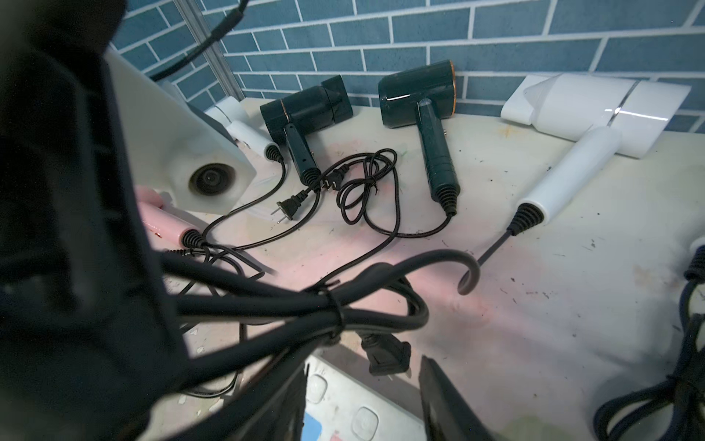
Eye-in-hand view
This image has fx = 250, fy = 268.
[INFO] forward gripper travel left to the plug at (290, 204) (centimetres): 23.9
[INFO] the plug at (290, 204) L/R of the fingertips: left
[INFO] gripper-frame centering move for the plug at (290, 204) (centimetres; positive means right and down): (-8.7, 3.1)
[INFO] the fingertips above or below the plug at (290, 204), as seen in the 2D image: below
